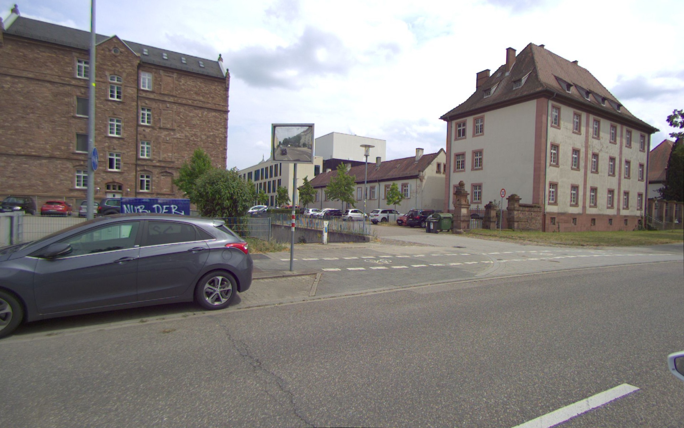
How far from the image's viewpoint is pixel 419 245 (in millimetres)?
14827

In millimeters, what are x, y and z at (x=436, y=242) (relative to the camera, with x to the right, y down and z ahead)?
(4405, 1200, 16820)

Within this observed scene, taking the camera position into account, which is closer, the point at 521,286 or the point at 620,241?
the point at 521,286

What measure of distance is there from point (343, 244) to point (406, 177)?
1285 inches

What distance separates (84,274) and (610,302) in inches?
328

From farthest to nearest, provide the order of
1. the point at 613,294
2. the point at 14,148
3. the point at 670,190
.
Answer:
the point at 670,190
the point at 14,148
the point at 613,294

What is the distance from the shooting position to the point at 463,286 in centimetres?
751

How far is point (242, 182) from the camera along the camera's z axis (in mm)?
13470

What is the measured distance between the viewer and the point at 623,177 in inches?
1556

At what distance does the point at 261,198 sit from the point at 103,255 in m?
75.7

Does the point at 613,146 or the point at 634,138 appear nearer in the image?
the point at 613,146

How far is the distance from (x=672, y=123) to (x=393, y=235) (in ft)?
63.7

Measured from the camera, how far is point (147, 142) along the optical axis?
137 ft

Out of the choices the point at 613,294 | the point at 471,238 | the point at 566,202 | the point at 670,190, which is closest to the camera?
the point at 613,294

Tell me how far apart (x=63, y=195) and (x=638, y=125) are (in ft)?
212

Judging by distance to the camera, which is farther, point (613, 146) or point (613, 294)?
point (613, 146)

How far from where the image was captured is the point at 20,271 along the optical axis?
427cm

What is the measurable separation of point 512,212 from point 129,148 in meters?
40.6

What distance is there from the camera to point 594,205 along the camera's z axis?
119 ft

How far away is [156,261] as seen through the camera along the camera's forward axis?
5.11 meters

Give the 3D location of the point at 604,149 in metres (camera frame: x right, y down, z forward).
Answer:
(27.22, -6.74, 36.81)

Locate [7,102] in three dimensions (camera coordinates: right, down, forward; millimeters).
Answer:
(-33969, -11054, 35343)

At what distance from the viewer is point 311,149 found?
834 cm
